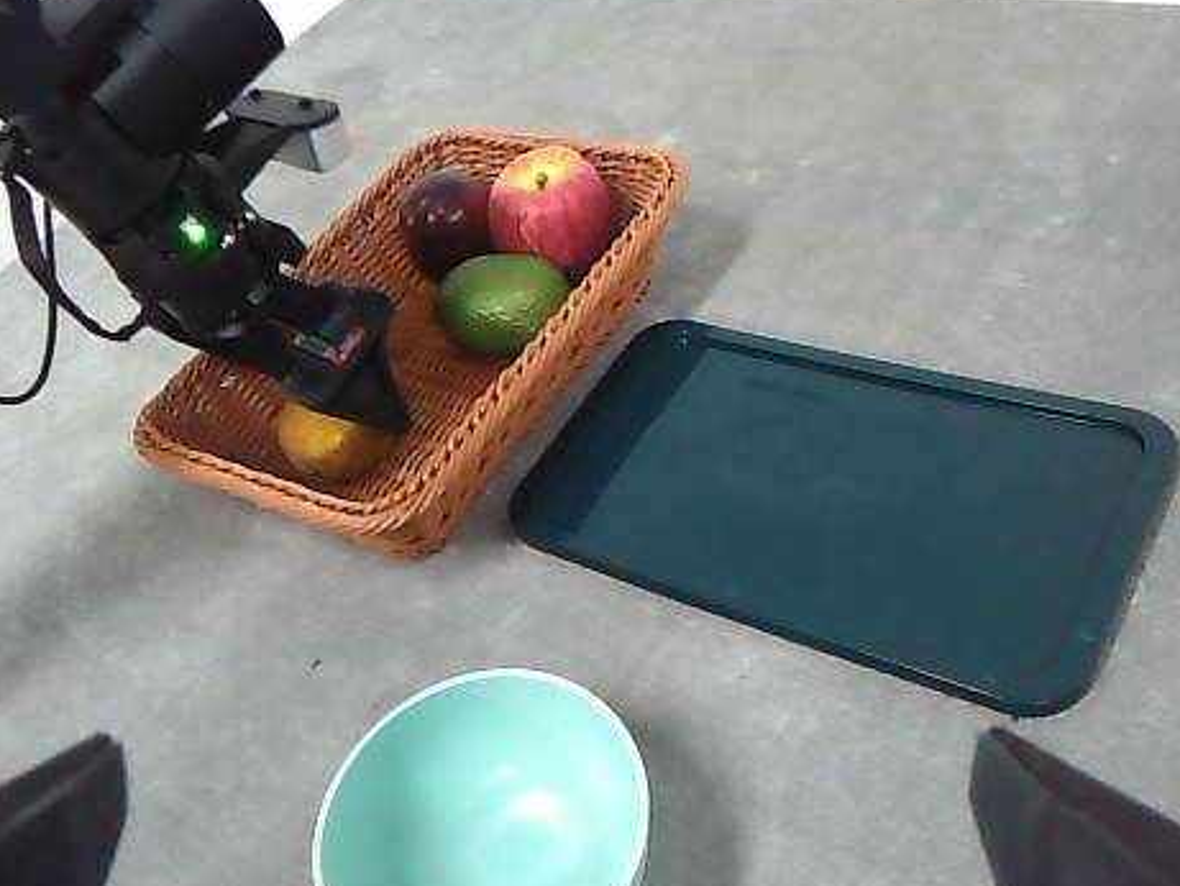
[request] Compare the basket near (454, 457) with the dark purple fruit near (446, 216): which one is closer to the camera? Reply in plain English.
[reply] The basket is nearer.
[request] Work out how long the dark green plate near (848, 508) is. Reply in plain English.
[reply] I'd guess 10.7 inches.
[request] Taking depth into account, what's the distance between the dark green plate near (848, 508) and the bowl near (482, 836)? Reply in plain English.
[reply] About 8.4 inches, straight-line.
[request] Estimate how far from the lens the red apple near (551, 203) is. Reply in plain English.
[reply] Around 24.0 inches.
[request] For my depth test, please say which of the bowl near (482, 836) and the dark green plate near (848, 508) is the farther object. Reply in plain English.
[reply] The more distant is the dark green plate.
